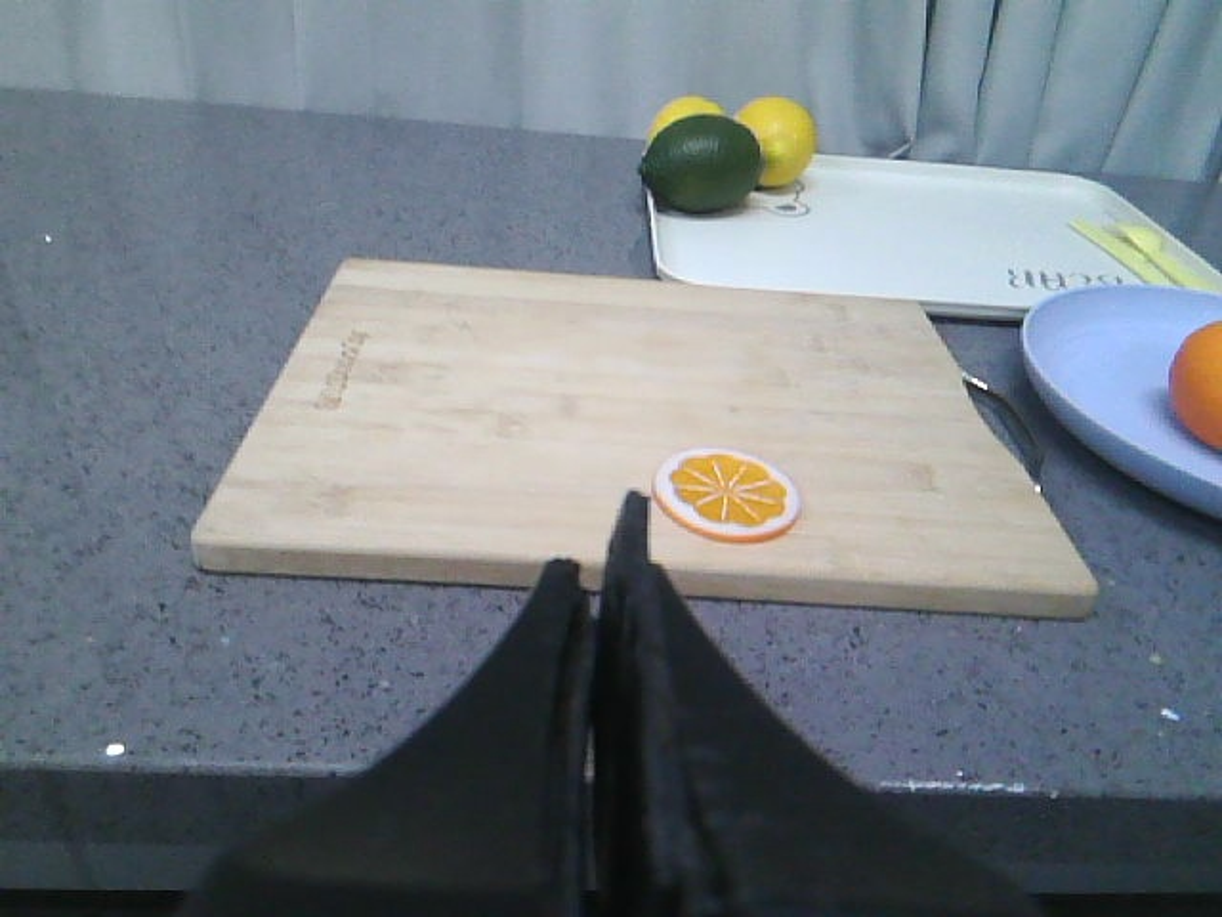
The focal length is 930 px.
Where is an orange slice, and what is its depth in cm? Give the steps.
Pixel: (722, 495)
Opposite edges: (658, 473), (796, 518)
Span in pixels = √((796 - 658)² + (518 - 473)²) = 145 px
True span ≈ 5.7 cm
Distance from the camera = focal length · true span / span in pixels = 930 · 5.7 / 145 = 36.6 cm
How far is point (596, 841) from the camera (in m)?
0.108
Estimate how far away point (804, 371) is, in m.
0.464
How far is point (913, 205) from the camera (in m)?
0.726
